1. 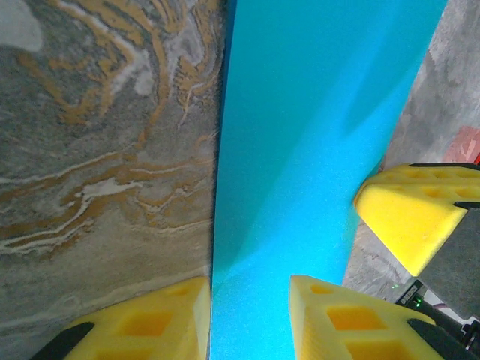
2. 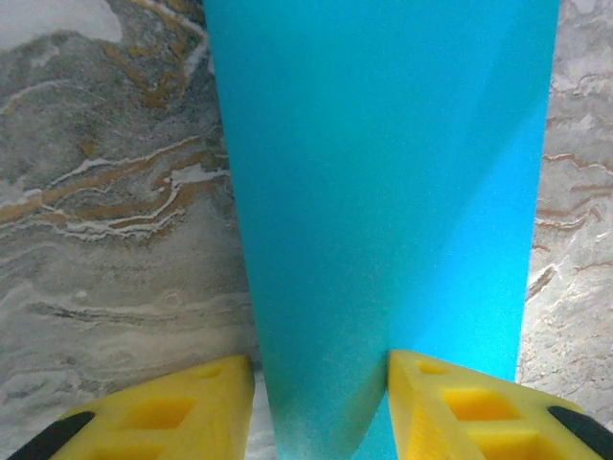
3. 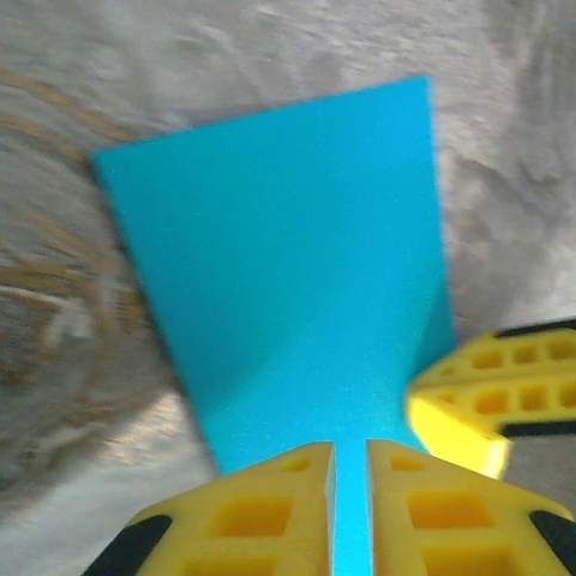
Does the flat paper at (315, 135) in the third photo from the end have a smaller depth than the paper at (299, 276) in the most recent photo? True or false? true
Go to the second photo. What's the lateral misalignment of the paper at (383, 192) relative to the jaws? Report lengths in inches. 0.6 inches right
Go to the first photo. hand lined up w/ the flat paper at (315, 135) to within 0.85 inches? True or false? false
